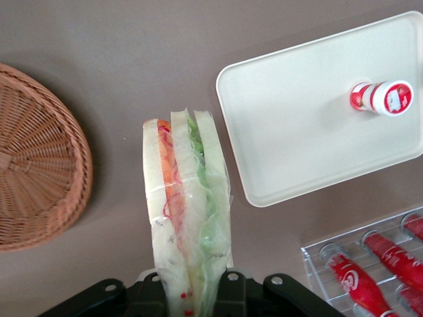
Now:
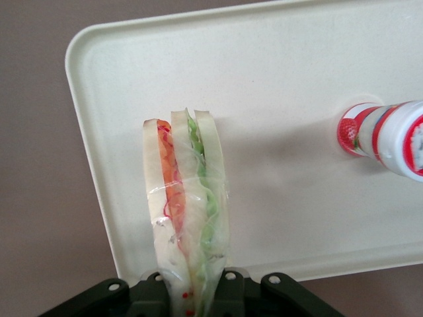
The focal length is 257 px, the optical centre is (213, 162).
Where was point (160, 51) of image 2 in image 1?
[259, 72]
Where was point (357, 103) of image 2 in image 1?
[358, 83]
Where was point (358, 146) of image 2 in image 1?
[362, 105]
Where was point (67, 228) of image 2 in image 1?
hidden
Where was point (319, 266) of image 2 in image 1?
[347, 174]
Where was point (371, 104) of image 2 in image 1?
[366, 83]
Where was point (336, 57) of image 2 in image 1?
[345, 61]
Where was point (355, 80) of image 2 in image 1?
[356, 72]
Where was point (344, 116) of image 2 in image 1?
[353, 91]
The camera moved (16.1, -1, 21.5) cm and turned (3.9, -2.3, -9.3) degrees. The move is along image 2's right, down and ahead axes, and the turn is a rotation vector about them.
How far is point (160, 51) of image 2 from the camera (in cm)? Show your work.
Match in image 1: (259, 72)
Lens distortion: small
With the camera's turn undone = (259, 72) rotated by (-3.9, 2.3, 9.3) degrees = (281, 100)
Shift in x = 281 - 160 = 121 px
Pixels from centre = 281 - 213 = 68 px
Depth = (focal length * move right - pixels from centre * move ahead) / shift = (257 * 16.1 - 68 * 21.5) / 121 = (4137.7 - 1462) / 121 = 2675.7 / 121 = 22.1 cm
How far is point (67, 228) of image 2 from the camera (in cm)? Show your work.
Match in image 1: hidden, so can't triangulate
Depth: about 25.6 cm
